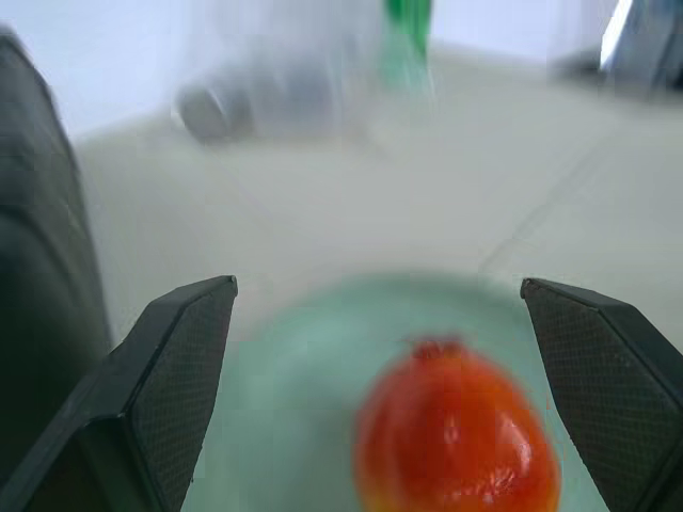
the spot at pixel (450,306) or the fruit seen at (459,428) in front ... fruit seen at (459,428)
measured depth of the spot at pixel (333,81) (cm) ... 42
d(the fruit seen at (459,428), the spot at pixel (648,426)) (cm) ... 7
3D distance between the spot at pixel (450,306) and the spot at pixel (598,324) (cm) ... 15
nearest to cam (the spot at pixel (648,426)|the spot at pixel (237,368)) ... spot at pixel (648,426)
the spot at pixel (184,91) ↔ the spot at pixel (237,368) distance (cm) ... 32
